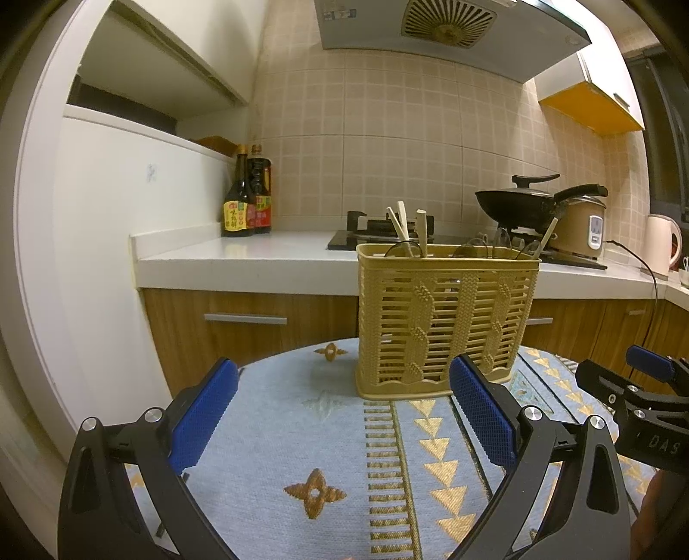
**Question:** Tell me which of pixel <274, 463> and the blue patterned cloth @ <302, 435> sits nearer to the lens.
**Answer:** Pixel <274, 463>.

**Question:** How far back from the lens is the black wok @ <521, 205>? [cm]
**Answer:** Roughly 56 cm.

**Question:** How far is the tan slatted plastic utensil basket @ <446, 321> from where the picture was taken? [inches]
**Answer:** Roughly 9 in.

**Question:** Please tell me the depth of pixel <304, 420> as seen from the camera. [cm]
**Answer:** Roughly 22 cm.

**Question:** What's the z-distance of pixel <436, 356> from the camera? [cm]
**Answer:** Roughly 24 cm.

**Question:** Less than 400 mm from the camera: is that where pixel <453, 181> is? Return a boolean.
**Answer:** False

